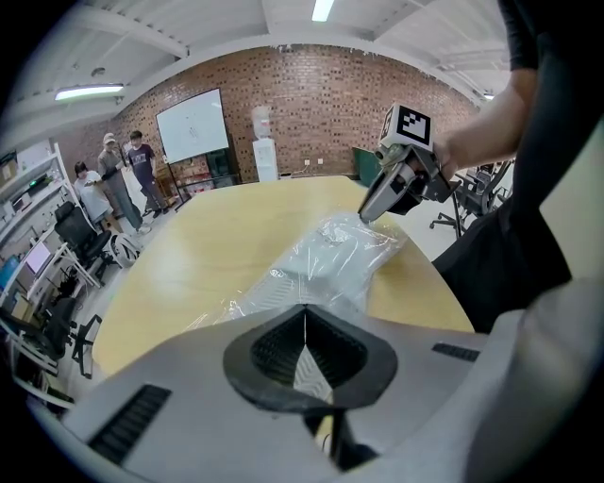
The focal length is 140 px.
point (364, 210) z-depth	20 cm
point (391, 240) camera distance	23 cm
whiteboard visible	yes
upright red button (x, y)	can't see any upright red button
